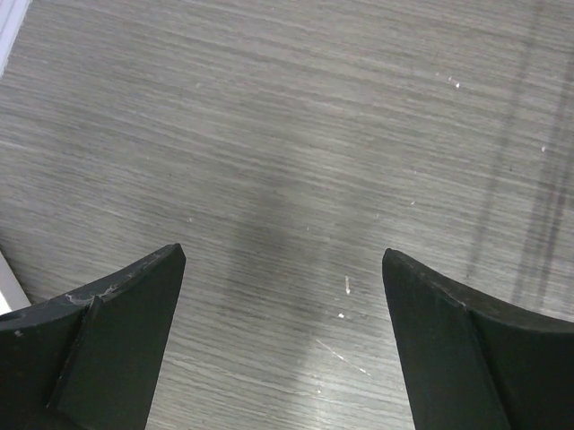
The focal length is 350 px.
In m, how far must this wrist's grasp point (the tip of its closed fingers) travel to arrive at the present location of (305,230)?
0.06

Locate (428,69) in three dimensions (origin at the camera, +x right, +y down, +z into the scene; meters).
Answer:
(0.090, -0.094, 0.223)

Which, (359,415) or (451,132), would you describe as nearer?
(359,415)

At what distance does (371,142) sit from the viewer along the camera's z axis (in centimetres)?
21.7

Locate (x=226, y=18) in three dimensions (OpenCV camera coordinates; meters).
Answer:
(-0.040, -0.129, 0.228)

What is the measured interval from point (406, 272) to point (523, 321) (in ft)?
0.15

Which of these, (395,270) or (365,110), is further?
(365,110)

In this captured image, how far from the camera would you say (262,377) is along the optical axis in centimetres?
19.8

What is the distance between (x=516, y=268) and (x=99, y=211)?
0.25m

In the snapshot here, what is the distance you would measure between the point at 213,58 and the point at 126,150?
0.262 feet

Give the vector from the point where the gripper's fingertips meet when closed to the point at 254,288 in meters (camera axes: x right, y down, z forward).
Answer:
(-0.017, 0.025, 0.055)

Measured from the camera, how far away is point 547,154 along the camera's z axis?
216 millimetres

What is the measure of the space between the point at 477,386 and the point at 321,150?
0.16 metres

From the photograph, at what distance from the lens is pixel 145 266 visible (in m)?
0.12

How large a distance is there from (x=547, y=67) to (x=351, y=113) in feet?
0.43

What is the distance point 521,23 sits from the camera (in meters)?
0.23

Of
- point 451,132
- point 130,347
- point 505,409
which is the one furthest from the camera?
point 451,132

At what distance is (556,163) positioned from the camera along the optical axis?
0.707ft

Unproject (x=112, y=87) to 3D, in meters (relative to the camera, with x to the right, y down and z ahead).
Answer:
(-0.111, -0.082, 0.222)

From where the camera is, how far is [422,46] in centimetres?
22.6

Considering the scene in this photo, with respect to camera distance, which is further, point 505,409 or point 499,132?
point 499,132

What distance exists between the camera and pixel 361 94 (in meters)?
0.22

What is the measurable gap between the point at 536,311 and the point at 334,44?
204mm

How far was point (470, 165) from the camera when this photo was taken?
0.21 metres

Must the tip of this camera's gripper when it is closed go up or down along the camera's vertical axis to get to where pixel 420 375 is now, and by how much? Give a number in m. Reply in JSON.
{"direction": "down", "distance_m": 0.033}

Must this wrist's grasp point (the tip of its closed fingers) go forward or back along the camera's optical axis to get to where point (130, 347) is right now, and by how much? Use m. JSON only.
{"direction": "back", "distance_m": 0.050}

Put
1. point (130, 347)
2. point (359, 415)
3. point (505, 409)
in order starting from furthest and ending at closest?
point (359, 415) → point (130, 347) → point (505, 409)
